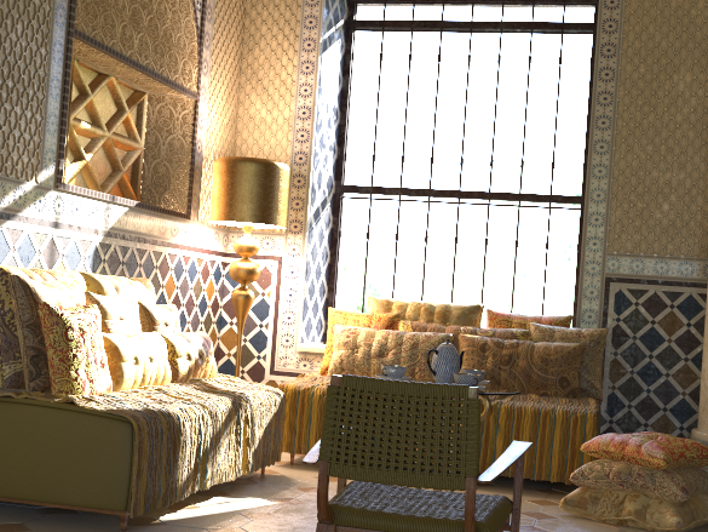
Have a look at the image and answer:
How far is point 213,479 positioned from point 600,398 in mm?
3928

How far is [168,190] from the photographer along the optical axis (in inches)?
397

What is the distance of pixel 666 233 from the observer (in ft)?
33.5

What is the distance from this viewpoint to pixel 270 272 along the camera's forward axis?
36.7 ft

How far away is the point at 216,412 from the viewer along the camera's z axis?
25.1 ft

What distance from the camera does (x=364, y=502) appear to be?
4.59 meters

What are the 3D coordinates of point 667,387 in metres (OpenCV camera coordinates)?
(3.00, 1.16, 10.15)

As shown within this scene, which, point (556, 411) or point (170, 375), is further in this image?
point (556, 411)

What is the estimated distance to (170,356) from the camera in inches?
328

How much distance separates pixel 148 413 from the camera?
264 inches

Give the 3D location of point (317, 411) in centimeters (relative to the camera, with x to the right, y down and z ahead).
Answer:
(-32, 131, 961)

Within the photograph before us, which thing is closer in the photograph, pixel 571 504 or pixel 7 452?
pixel 7 452

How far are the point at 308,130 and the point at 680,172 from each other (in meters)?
3.77

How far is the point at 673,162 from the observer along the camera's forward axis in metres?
10.3

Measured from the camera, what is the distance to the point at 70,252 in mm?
8207

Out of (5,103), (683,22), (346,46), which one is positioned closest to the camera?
(5,103)

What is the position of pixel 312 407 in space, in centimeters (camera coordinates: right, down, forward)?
(-37, 128, 962)

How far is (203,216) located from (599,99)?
4050 millimetres

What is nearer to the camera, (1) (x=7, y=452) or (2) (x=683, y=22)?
(1) (x=7, y=452)

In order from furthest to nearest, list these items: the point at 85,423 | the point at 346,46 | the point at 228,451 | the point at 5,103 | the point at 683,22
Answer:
the point at 346,46
the point at 683,22
the point at 228,451
the point at 5,103
the point at 85,423

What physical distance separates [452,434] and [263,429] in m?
4.64

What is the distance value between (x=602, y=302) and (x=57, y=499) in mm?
5760

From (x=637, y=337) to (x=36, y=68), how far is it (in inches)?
235
